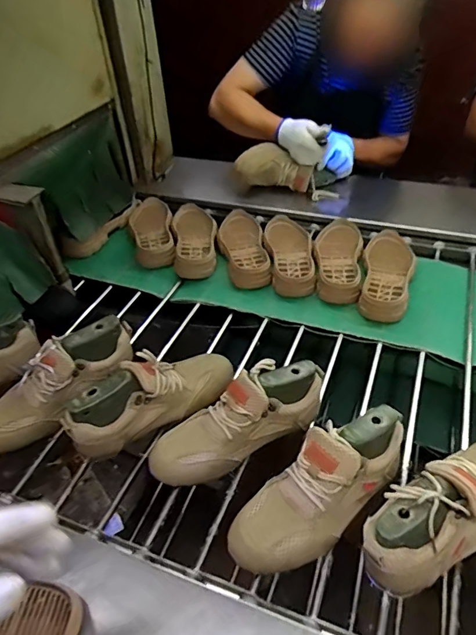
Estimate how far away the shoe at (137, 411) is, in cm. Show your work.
Edge pixels: (70, 439), (227, 358)
Physical size across the line of sight ~ 25.7 cm
Size in the image = sqrt((227 - 70)**2 + (439 - 358)**2) = 177 px
Focal length ~ 460 px
Depth = focal length * physical size / size in the image = 460 * 25.7 / 177 = 66.8 cm
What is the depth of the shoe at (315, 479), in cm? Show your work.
Edge pixels: (391, 406), (246, 570)
Physical size across the line of sight ~ 26.2 cm
Size in the image = sqrt((391 - 246)**2 + (570 - 406)**2) = 219 px
Depth = focal length * physical size / size in the image = 460 * 26.2 / 219 = 55.0 cm
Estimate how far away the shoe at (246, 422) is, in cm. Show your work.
Edge pixels: (149, 471), (322, 371)
Physical size across the line of sight ~ 27.5 cm
Size in the image = sqrt((322 - 149)**2 + (471 - 371)**2) = 200 px
Depth = focal length * physical size / size in the image = 460 * 27.5 / 200 = 63.2 cm
